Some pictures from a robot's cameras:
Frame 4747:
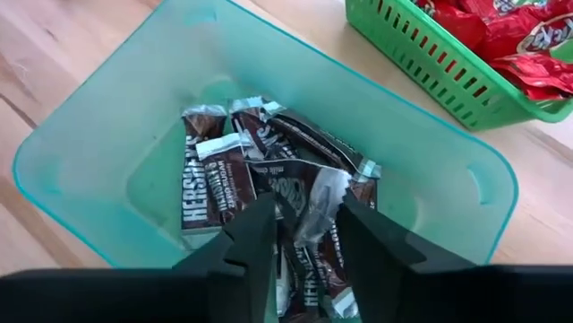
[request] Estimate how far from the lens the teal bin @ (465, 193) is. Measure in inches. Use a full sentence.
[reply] The range from the camera to the teal bin @ (465, 193) is 5.2 inches.
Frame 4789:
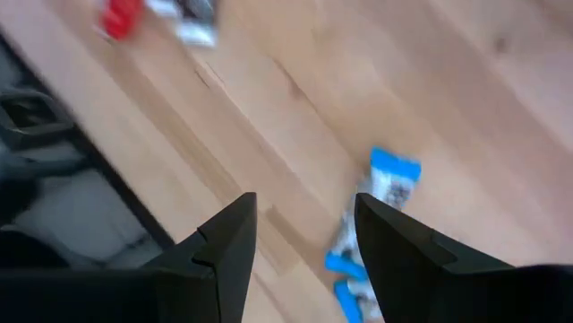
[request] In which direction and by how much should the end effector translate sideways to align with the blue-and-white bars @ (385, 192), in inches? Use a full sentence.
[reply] The side-to-side move that centers the gripper on the blue-and-white bars @ (385, 192) is 2.1 inches right.
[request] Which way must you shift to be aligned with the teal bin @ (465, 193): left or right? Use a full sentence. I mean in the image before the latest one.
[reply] Measured against the claw, the teal bin @ (465, 193) lies right.
